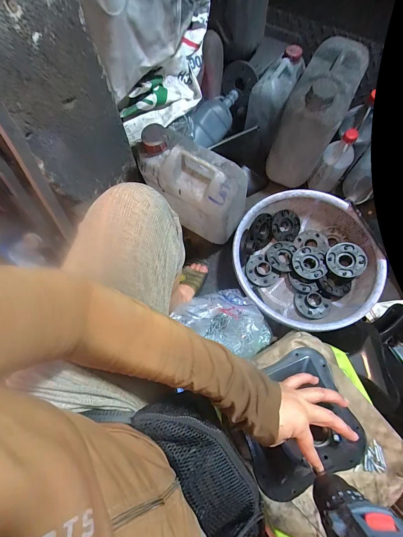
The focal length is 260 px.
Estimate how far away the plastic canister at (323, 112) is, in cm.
74.2
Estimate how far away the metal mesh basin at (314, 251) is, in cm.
73.2
